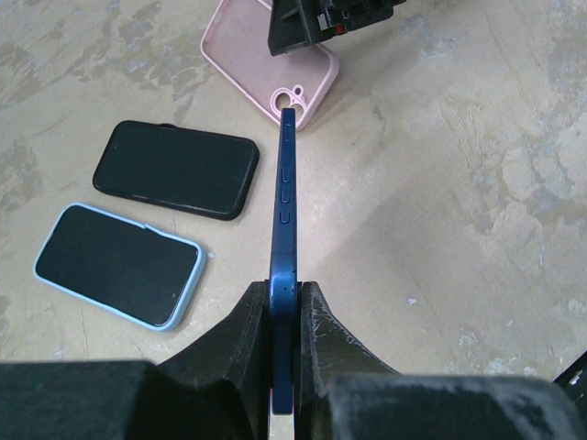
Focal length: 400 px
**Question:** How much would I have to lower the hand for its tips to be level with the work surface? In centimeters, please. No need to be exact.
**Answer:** about 15 centimeters

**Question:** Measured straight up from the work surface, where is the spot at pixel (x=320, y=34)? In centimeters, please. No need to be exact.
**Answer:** about 9 centimeters

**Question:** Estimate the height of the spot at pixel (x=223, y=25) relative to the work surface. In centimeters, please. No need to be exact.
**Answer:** about 2 centimeters

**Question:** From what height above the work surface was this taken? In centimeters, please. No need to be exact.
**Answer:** about 30 centimeters

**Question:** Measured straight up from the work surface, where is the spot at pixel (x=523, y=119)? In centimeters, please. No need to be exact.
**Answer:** about 0 centimeters

